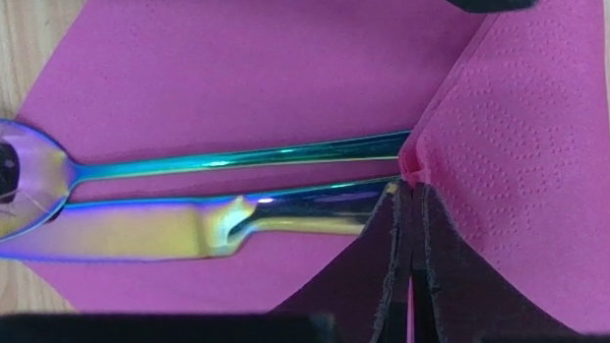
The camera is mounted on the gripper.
What's the z-distance of the utensils at 147,228 from the camera (m)?
Answer: 0.205m
Which is further into the scene, the paper napkin at 266,14 or the point at 396,280?
Answer: The paper napkin at 266,14
Using depth, how far is the paper napkin at 266,14 from the utensils at 147,228 (m)?
Answer: 0.075m
Give the range difference of the point at 104,246 relative to the point at 544,128. Answer in m.
Answer: 0.054m
In three-dimensional space, how far apart are the point at 557,152 and the point at 476,55 (m)?
Answer: 0.033m
